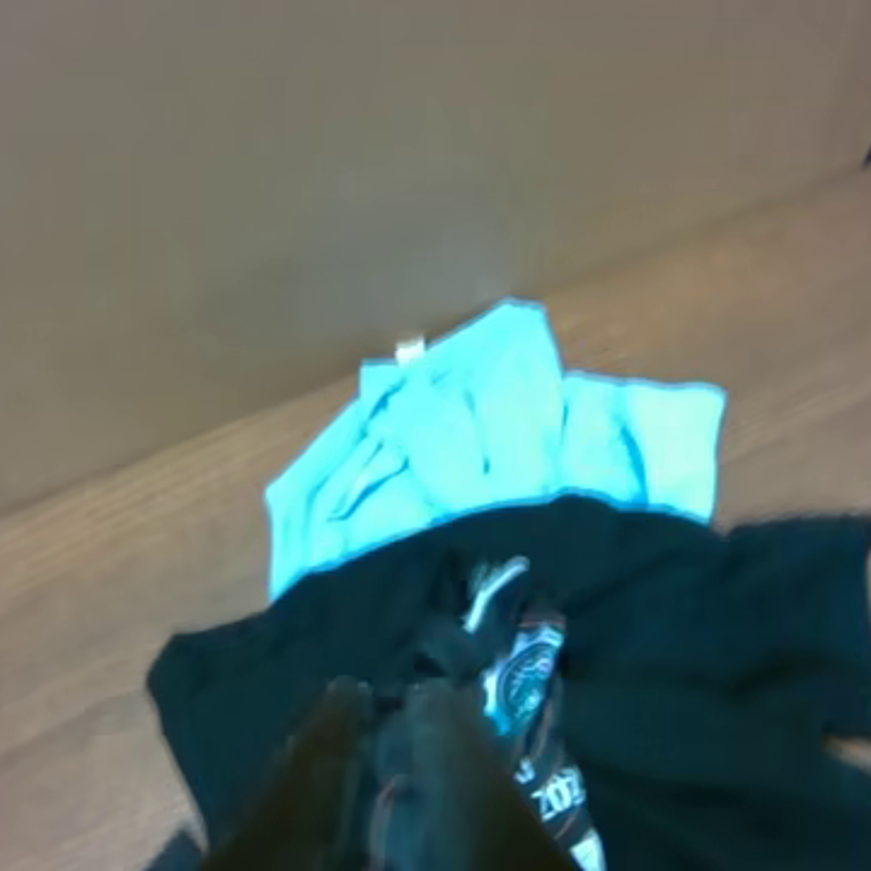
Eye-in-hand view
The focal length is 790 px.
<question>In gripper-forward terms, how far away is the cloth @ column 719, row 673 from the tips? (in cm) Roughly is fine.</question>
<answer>Around 24 cm to go.</answer>
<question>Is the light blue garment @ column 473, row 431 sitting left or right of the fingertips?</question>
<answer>Confirmed: right.</answer>
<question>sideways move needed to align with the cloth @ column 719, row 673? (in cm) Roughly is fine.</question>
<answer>17 cm right to line up with the cloth @ column 719, row 673.</answer>
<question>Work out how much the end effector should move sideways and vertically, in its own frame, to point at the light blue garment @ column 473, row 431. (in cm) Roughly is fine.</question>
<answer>To line the gripper up with the light blue garment @ column 473, row 431 in its own frame, it should move 5 cm right and 14 cm down.</answer>
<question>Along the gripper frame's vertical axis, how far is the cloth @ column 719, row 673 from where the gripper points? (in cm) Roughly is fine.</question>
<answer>The TCP, moving up or down in the gripper frame to center on the cloth @ column 719, row 673, needs to go 20 cm down.</answer>
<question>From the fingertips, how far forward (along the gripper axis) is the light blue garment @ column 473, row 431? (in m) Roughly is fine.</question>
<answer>Roughly 0.39 m.</answer>
